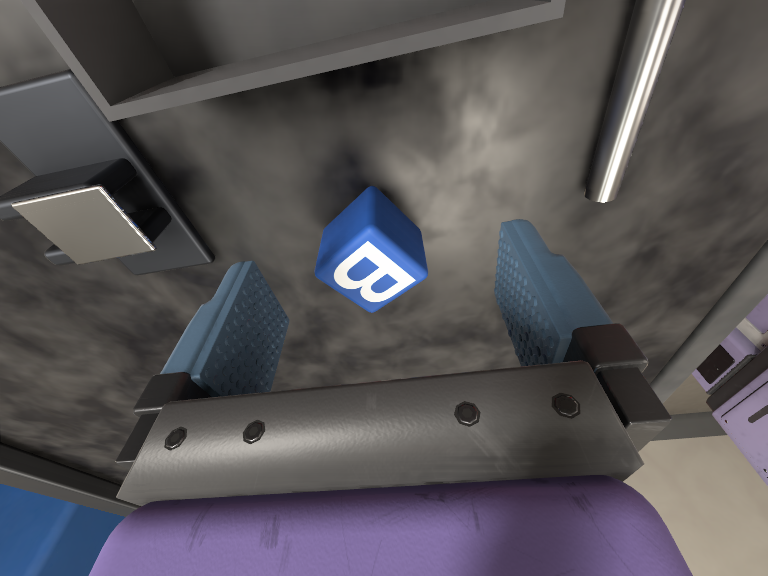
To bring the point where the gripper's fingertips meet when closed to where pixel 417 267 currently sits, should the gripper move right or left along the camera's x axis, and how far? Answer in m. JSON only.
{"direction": "right", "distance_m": 0.019}

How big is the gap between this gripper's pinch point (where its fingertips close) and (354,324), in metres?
0.142

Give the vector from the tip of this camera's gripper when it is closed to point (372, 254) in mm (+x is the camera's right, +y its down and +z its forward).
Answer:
(-4, -12, 25)

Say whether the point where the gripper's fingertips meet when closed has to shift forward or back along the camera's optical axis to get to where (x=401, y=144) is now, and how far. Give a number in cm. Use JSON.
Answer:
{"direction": "forward", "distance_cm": 3.3}

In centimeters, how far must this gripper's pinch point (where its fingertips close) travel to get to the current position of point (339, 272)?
4.0

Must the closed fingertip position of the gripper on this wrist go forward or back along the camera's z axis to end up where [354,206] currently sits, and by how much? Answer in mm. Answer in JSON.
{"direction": "forward", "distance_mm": 44}

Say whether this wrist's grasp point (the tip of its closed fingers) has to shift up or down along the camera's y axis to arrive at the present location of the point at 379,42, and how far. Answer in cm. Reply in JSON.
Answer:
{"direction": "up", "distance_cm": 7.0}

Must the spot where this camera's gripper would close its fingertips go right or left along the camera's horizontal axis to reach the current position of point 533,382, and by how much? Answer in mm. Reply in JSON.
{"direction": "right", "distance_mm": 31}

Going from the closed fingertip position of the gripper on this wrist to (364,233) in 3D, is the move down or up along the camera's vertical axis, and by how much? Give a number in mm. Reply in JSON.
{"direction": "up", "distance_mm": 22}

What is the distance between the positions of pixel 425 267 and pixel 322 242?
0.062 metres

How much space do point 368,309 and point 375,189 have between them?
0.225 ft

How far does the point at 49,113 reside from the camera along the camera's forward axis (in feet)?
0.473

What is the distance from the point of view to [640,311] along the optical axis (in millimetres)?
260

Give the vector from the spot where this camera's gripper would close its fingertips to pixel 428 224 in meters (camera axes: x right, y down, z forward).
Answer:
(0.030, -0.036, 0.067)

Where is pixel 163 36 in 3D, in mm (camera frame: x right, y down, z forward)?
(-91, -103, 129)

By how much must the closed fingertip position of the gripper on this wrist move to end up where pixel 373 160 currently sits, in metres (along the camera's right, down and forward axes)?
(-0.004, -0.065, 0.038)

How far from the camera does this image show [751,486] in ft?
6.930

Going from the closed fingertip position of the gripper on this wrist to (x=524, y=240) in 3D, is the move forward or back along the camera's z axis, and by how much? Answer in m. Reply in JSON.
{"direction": "back", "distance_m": 0.029}

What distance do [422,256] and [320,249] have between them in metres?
0.058

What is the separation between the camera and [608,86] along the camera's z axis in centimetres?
14.7
